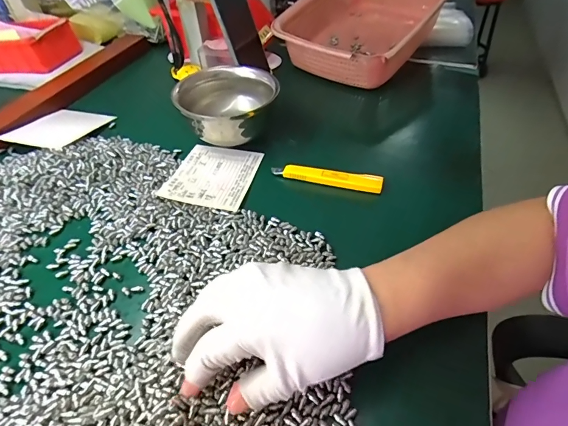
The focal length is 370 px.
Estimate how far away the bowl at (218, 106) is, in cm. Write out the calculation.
Edge pixels: (170, 94), (278, 94)
Actual size across the line of sight ~ 13.8 cm
Size in pixels = 278 - 170 = 108 px
Depth = focal length * actual size / size in pixels = 370 * 13.8 / 108 = 47.3 cm
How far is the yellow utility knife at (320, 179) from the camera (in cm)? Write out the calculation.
Edge pixels: (271, 169), (382, 185)
Actual size across the line of sight ~ 13.0 cm
Size in pixels = sqrt((382 - 271)**2 + (185 - 169)**2) = 112 px
Depth = focal length * actual size / size in pixels = 370 * 13.0 / 112 = 42.9 cm
